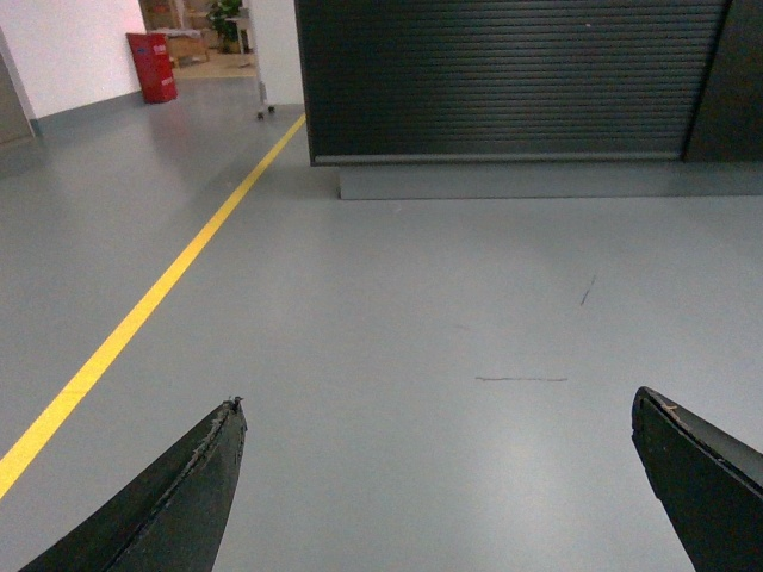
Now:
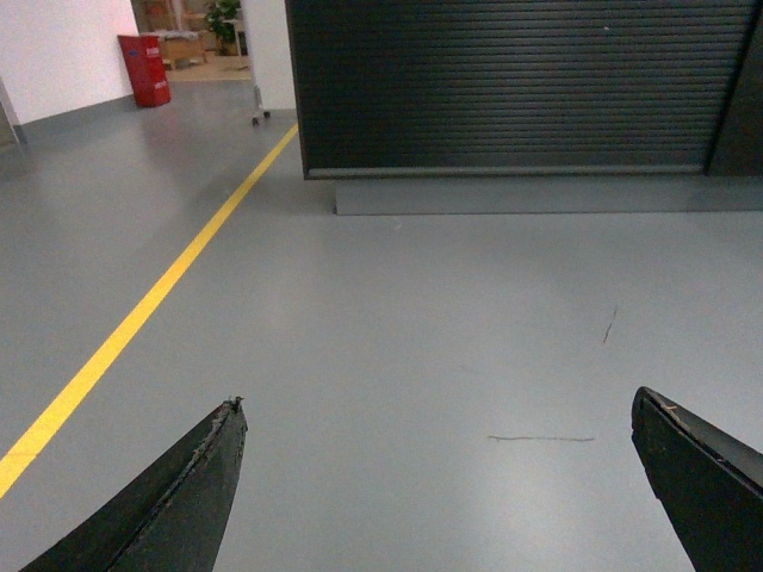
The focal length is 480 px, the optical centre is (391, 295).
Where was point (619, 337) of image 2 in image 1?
[596, 301]
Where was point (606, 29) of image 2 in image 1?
[587, 25]
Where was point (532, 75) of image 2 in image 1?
[521, 69]
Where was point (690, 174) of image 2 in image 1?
[668, 161]
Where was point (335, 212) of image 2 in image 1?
[339, 197]
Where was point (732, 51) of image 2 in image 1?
[703, 47]
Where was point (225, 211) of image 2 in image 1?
[236, 197]
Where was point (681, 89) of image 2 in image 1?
[658, 82]
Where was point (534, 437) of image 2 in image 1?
[517, 380]
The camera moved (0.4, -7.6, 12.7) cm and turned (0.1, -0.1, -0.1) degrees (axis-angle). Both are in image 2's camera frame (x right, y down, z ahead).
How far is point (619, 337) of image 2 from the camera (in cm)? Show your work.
Match in image 1: (596, 301)
Lens distortion: small
With the camera's turn undone = (596, 301) rotated by (-0.1, 0.1, 0.1) degrees = (597, 302)
Shift in y = 302 - 337 = -35 px
Pixels from centre = 302 - 295 = 7 px
Depth = (focal length × move down - pixels from centre × move ahead) / shift = (480 × (-7.6) - 7 × 12.7) / (-35) = (-3648 - 88.9) / (-35) = -3736.9 / (-35) = 106.8 cm
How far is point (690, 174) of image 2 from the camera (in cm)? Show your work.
Match in image 1: (668, 161)
Lens distortion: small
With the camera's turn undone = (668, 161) rotated by (-0.1, 0.1, 0.1) degrees = (669, 162)
Shift in x = 669 - 690 = -21 px
Pixels from centre = 669 - 391 = 278 px
Depth = (focal length × move right - pixels from centre × move ahead) / shift = (480 × 0.4 - 278 × 12.7) / (-21) = (192 - 3530.6) / (-21) = -3338.6 / (-21) = 159.0 cm
